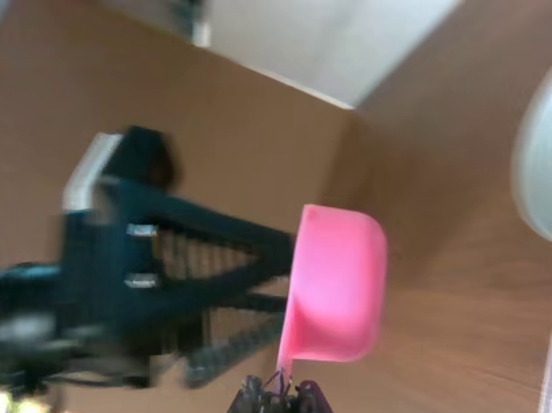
Input: How wide do my fingers need to spread to hold the pink scoop?
1. 0.051 metres
2. 0.106 metres
3. 0.025 metres
Output: 3
Input: Give me a length estimate for the pink scoop.
1. 0.019 metres
2. 0.041 metres
3. 0.085 metres
4. 0.009 metres
Output: 2
Input: If I'm looking through this camera, how far away is the pink scoop?
1. 0.162 metres
2. 0.115 metres
Output: 2
